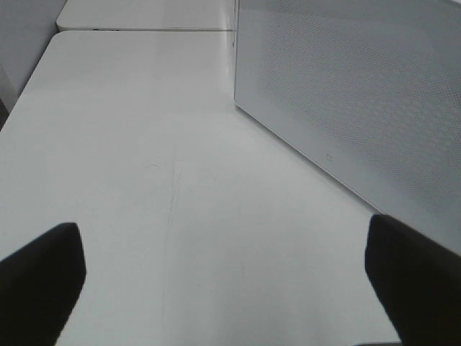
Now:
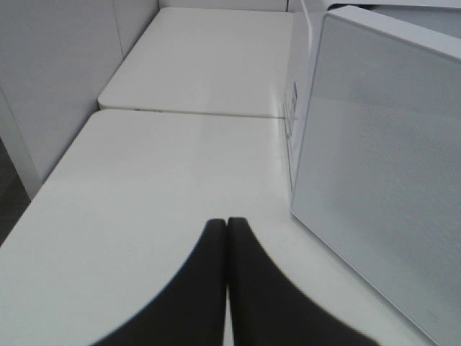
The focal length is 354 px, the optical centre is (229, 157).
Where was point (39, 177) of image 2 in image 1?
[15, 91]
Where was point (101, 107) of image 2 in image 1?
[60, 29]
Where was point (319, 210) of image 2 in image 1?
[254, 97]
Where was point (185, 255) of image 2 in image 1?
[150, 141]
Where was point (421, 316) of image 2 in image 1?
[324, 162]
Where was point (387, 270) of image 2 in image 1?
[301, 133]
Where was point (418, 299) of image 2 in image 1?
[321, 149]
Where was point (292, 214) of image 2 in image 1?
[236, 106]
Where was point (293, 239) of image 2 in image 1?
[236, 124]
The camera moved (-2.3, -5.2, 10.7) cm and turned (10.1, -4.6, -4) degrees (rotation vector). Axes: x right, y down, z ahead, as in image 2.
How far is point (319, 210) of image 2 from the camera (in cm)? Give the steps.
Match in image 1: (254, 97)
Lens distortion: small
Corrected for the turn = (254, 97) rotated by (-10.1, 4.6, 4) degrees = (284, 163)
Parallax in y = 163 - 210 = -47 px
Pixels from centre = 163 - 157 = 6 px
Depth = (focal length * move down - pixels from centre * move ahead) / parallax = (354 * (-5.2) - 6 * 10.7) / (-47) = (-1840.8 - 64.2) / (-47) = -1905 / (-47) = 40.5 cm
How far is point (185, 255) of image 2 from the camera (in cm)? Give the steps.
Match in image 1: (150, 141)
Lens distortion: small
Corrected for the turn = (150, 141) rotated by (-10.1, 4.6, 4) degrees = (178, 199)
Parallax in y = 199 - 255 = -56 px
Pixels from centre = 199 - 157 = 42 px
Depth = (focal length * move down - pixels from centre * move ahead) / parallax = (354 * (-5.2) - 42 * 10.7) / (-56) = (-1840.8 - 449.4) / (-56) = -2290.2 / (-56) = 40.9 cm
